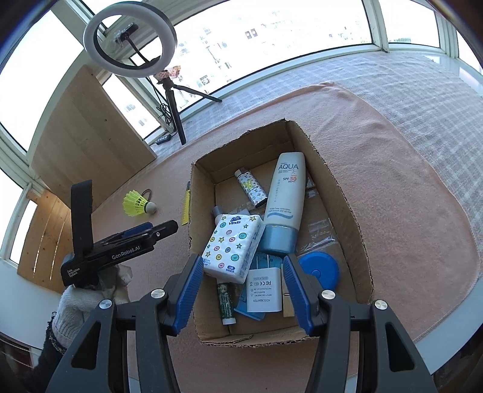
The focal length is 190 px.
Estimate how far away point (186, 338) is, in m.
0.216
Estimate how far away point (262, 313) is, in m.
0.187
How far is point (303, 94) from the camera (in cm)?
36.5
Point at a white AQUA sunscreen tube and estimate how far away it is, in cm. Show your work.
Pixel: (284, 208)
Endpoints: (267, 200), (302, 206)
Span in pixels = sqrt((302 - 267)**2 + (206 - 200)**2) = 36 px
Real span ~ 4.4 cm
Depth = focal length * real span / span in pixels = 190 * 4.4 / 36 = 23.2 cm
